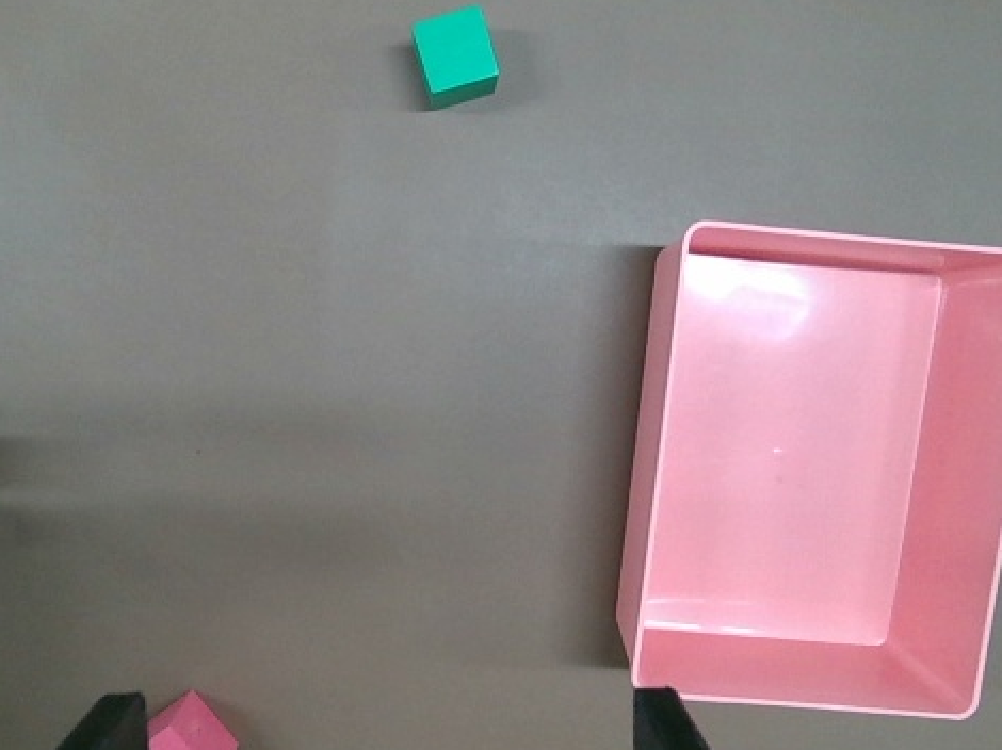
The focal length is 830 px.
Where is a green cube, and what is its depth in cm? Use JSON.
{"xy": [457, 58], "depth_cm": 55.7}
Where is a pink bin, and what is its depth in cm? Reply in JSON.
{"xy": [836, 393], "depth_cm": 63.8}
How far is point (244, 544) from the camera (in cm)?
65.0
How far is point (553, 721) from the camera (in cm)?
67.0
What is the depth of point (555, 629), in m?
0.661
